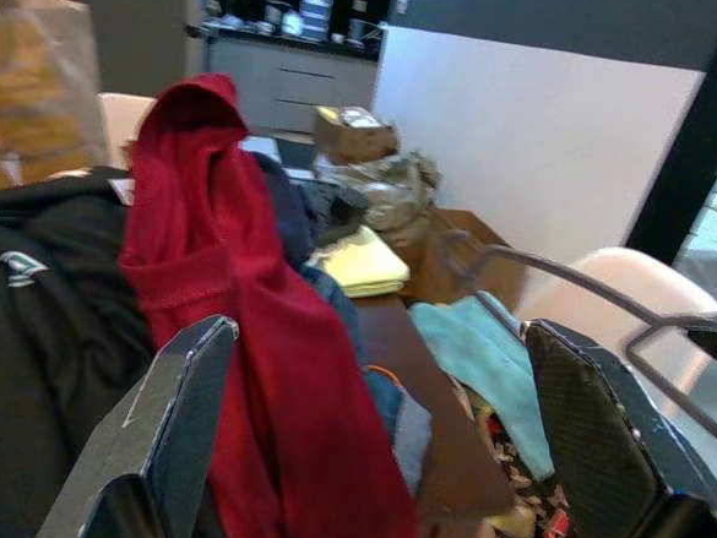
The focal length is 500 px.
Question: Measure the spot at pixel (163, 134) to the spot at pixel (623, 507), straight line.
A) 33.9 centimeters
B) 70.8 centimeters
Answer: A)

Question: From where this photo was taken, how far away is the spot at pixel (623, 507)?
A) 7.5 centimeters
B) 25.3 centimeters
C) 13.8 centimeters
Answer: A)

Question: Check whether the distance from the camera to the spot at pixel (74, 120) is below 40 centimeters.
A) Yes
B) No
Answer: B)

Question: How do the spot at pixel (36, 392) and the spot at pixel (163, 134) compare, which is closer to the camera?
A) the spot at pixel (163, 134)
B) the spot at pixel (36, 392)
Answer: B)

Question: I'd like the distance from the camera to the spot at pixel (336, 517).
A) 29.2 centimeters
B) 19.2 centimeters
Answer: A)

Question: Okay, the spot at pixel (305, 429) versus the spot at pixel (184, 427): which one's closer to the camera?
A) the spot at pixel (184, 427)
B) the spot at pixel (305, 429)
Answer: A)

